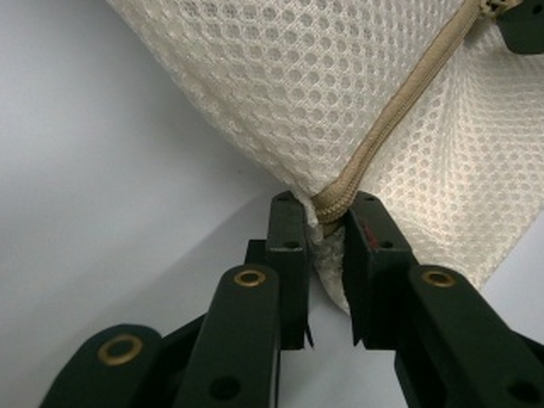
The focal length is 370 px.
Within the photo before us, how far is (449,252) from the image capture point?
10.9 cm

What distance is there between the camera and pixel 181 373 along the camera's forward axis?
0.06m

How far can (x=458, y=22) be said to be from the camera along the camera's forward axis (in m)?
0.12

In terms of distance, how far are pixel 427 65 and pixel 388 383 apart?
0.343ft

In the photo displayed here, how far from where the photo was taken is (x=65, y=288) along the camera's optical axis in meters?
0.10

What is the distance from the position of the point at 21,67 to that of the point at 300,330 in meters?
0.12

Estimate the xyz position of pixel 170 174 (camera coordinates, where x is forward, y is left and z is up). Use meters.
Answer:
(0.119, 0.032, 0.010)

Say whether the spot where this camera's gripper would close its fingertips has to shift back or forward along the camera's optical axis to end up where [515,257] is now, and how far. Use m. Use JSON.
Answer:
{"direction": "forward", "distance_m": 0.032}

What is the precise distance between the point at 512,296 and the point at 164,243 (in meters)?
0.13

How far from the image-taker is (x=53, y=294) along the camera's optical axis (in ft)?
0.34

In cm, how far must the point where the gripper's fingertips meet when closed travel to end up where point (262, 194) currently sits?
2.4

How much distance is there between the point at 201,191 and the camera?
0.12 m

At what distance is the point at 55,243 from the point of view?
0.11 m

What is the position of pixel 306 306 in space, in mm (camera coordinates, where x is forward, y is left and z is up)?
(78, -7, -22)

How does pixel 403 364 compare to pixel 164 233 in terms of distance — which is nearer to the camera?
pixel 403 364

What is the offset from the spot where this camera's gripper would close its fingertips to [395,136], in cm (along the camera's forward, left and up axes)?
(0.1, -2.5, 2.8)

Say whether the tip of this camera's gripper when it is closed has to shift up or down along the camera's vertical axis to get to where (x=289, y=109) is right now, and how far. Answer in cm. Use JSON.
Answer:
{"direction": "up", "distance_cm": 3.2}

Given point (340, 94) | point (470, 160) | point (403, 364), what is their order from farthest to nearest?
1. point (470, 160)
2. point (340, 94)
3. point (403, 364)

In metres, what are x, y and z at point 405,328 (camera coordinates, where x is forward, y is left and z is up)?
(0.071, -0.026, -0.024)

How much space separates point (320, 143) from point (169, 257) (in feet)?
0.19

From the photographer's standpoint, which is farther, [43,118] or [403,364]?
[43,118]

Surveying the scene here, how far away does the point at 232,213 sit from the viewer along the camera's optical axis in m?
0.12

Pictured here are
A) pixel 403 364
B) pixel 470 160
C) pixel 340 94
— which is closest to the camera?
pixel 403 364

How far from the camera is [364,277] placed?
7.5 centimetres

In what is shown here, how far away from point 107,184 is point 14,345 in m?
0.05

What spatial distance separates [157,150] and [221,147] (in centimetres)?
2.1
